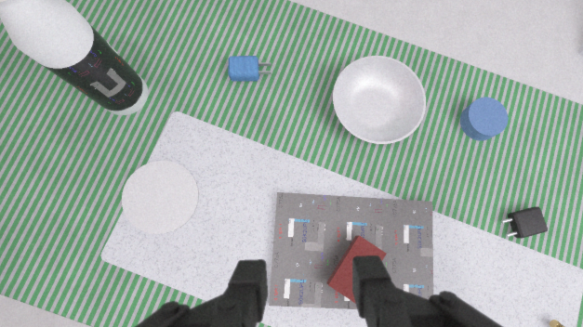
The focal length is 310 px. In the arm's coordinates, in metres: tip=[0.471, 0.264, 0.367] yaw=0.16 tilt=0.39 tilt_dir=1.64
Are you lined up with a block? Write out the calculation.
Block: pixel (345, 266)
Going straight down, the gripper lands at: (301, 251)
Offset right in the picture ≈ 0.053 m
Offset up in the picture ≈ -0.019 m
Picture right, in the arm's axes = (cos(yaw), sin(yaw)) = (cos(0.16), sin(0.16)) = (0.987, 0.159)
Picture up, in the arm's axes = (-sin(yaw), cos(yaw)) = (-0.159, 0.987)
Move = offset right × picture right + offset up × picture up = 0.053 × (0.987, 0.159) + (-0.019) × (-0.159, 0.987) = (0.055, -0.010) m
Goal = tip + move = (0.471, 0.264) + (0.055, -0.010) = (0.526, 0.254) m
Distance to move = √(0.055² + (-0.010)²) = 0.056 m
Lined up (within 0.02 m)? 0.056 ≥ 0.02, so no
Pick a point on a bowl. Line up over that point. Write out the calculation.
Bowl: pixel (379, 99)
Going straight down, the gripper lands at: (301, 251)
Offset right in the picture ≈ 0.120 m
Offset up in the picture ≈ 0.213 m
Picture right, in the arm's axes = (cos(yaw), sin(yaw)) = (cos(0.16), sin(0.16)) = (0.987, 0.159)
Picture up, in the arm's axes = (-sin(yaw), cos(yaw)) = (-0.159, 0.987)
Move = offset right × picture right + offset up × picture up = 0.120 × (0.987, 0.159) + 0.213 × (-0.159, 0.987) = (0.085, 0.229) m
Goal = tip + move = (0.471, 0.264) + (0.085, 0.229) = (0.556, 0.493) m
Distance to move = √(0.085² + 0.229²) = 0.244 m
Already lined up (within 0.02 m)? 0.244 ≥ 0.02, so no
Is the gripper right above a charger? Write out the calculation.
Charger: pixel (245, 68)
Going straight down, the gripper lands at: (301, 251)
Offset right in the picture ≈ -0.070 m
Offset up in the picture ≈ 0.250 m
Picture right, in the arm's axes = (cos(yaw), sin(yaw)) = (cos(0.16), sin(0.16)) = (0.987, 0.159)
Picture up, in the arm's axes = (-sin(yaw), cos(yaw)) = (-0.159, 0.987)
Move = offset right × picture right + offset up × picture up = -0.070 × (0.987, 0.159) + 0.250 × (-0.159, 0.987) = (-0.109, 0.236) m
Goal = tip + move = (0.471, 0.264) + (-0.109, 0.236) = (0.362, 0.500) m
Distance to move = √((-0.109)² + 0.236²) = 0.260 m
Lined up (within 0.02 m)? 0.260 ≥ 0.02, so no
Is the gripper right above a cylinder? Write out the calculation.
Cylinder: pixel (483, 119)
Going straight down, the gripper lands at: (301, 251)
Offset right in the picture ≈ 0.261 m
Offset up in the picture ≈ 0.173 m
Picture right, in the arm's axes = (cos(yaw), sin(yaw)) = (cos(0.16), sin(0.16)) = (0.987, 0.159)
Picture up, in the arm's axes = (-sin(yaw), cos(yaw)) = (-0.159, 0.987)
Move = offset right × picture right + offset up × picture up = 0.261 × (0.987, 0.159) + 0.173 × (-0.159, 0.987) = (0.230, 0.212) m
Goal = tip + move = (0.471, 0.264) + (0.230, 0.212) = (0.701, 0.476) m
Distance to move = √(0.230² + 0.212²) = 0.313 m
Lined up (within 0.02 m)? 0.313 ≥ 0.02, so no
